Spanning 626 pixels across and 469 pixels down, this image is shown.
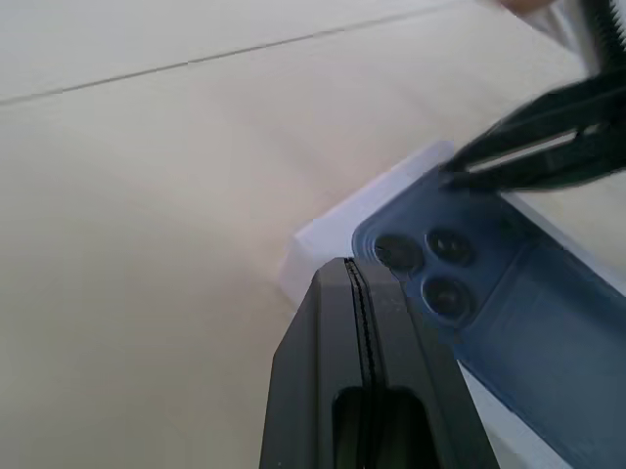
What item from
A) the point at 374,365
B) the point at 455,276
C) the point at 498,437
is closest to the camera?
the point at 374,365

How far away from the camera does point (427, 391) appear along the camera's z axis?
0.190 feet

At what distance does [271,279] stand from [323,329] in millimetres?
57

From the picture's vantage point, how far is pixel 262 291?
0.392 feet

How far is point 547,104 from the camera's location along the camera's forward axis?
13.2cm

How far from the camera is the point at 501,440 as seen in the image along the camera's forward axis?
0.094m

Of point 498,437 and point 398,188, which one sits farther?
point 398,188

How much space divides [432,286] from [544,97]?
0.261ft

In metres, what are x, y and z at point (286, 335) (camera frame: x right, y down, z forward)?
(-0.005, 0.019, 0.074)

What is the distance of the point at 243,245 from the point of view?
0.130 m

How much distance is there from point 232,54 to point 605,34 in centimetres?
17.0

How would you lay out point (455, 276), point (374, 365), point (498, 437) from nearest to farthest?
1. point (374, 365)
2. point (498, 437)
3. point (455, 276)

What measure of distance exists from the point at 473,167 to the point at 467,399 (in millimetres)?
100

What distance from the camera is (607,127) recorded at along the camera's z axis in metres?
0.130

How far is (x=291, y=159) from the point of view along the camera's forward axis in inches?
6.68

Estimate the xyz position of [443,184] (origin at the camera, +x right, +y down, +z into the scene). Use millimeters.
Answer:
(46, -19, 135)

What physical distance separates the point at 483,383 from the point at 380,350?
5.6 cm

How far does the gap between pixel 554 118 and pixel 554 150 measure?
0.011 metres

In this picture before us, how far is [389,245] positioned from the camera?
0.121 metres

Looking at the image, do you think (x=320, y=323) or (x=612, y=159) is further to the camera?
(x=612, y=159)

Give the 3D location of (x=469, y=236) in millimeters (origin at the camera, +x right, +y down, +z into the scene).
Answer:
(56, 0, 137)

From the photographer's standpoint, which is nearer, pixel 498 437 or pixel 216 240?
pixel 498 437

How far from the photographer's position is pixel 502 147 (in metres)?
0.134
